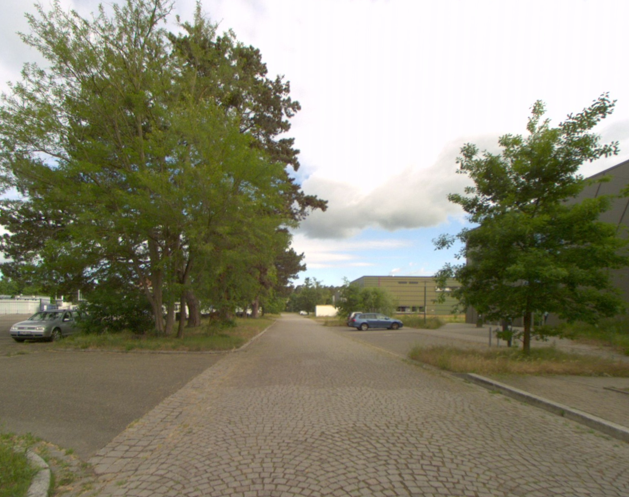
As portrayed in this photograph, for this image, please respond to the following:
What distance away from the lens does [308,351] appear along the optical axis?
1444 centimetres

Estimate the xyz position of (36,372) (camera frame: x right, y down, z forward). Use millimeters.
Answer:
(-7076, 3105, 8587)

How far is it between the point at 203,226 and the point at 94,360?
555 cm

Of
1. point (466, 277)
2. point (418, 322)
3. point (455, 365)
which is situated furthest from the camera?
point (418, 322)

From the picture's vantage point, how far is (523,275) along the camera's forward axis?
8932 mm

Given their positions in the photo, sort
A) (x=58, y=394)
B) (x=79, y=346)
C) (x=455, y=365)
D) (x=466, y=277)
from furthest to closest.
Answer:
1. (x=79, y=346)
2. (x=466, y=277)
3. (x=455, y=365)
4. (x=58, y=394)

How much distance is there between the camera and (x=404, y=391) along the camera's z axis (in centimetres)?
753

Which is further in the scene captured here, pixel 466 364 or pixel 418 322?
pixel 418 322

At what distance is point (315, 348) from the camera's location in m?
15.4

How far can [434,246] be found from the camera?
1162 centimetres

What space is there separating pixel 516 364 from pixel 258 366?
7.45 meters

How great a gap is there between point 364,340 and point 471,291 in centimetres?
1092

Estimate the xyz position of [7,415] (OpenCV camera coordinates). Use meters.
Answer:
(-4.79, 2.57, 5.12)

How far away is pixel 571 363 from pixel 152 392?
10.7 m

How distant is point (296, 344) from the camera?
56.5 feet

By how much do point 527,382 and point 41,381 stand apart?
10.8m

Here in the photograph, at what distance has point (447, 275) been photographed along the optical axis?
11677mm

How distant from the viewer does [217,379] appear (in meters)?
8.70

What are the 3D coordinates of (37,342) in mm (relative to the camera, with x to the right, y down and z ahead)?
(-11755, 3893, 14526)

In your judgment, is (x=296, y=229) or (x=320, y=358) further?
(x=296, y=229)

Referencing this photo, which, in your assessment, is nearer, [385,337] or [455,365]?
[455,365]

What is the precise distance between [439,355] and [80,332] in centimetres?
1547

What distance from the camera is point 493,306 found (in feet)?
37.2
